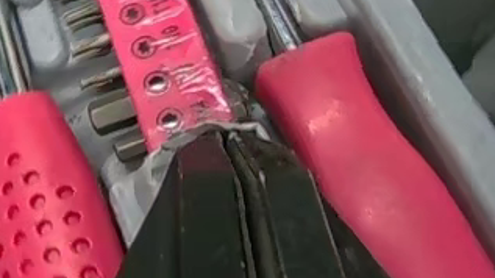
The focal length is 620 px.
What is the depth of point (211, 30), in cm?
10.6
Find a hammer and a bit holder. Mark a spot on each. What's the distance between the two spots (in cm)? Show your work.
Hammer: at (38, 233), depth ≈ 9.2 cm
Bit holder: at (142, 38), depth ≈ 10.4 cm
Gap in the image plane ≈ 3.4 cm
Depth gap = 10.4 - 9.2 = 1.2 cm
Straight-line distance = √(gap in the image plane² + depth gap²) = √(3.4² + 1.2²) = 3.6 cm
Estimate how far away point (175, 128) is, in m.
0.097
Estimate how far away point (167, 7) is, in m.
0.105
